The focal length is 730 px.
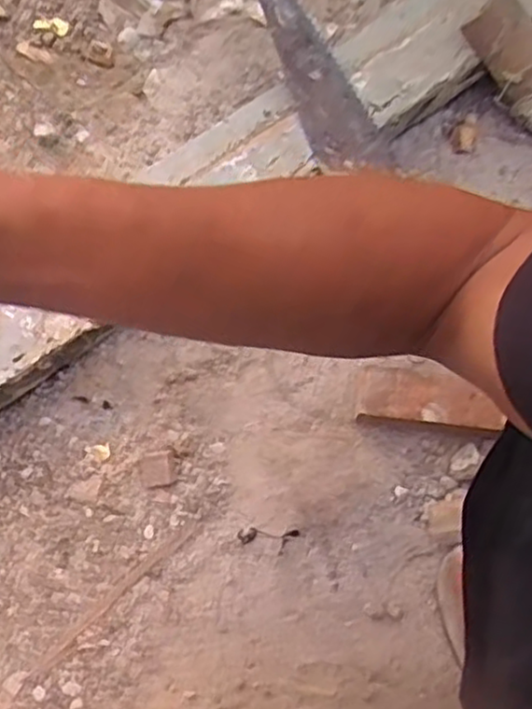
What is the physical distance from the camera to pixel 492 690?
0.396 metres

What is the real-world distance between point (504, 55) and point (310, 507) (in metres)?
0.501

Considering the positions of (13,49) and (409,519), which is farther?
(13,49)

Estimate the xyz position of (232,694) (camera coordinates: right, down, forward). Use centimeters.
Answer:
(-3.0, 31.2, 64.7)

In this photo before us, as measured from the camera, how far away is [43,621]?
2.199 feet

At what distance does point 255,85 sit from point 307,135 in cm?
16.1

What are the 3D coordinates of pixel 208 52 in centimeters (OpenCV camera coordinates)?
(-7.1, -36.4, 90.6)

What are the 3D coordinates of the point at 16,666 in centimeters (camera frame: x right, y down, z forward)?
(-23.6, 29.6, 65.7)

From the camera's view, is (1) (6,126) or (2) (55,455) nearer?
(2) (55,455)

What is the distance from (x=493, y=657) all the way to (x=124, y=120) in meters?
0.690

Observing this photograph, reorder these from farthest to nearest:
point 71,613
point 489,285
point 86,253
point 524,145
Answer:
point 524,145 → point 71,613 → point 489,285 → point 86,253

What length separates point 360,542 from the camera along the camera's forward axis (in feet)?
2.261

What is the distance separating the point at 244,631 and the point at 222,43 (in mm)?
684

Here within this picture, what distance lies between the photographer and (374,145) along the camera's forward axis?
30.07 inches

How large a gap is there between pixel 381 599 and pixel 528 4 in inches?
24.33

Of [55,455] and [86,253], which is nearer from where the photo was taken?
[86,253]

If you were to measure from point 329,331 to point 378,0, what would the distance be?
0.682 m

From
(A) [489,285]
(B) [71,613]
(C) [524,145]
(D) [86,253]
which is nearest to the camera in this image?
(D) [86,253]

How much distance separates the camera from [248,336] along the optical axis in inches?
13.46

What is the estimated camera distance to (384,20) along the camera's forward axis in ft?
2.704

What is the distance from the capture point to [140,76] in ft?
2.902

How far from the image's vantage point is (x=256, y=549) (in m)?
0.683

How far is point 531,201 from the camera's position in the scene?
820 mm
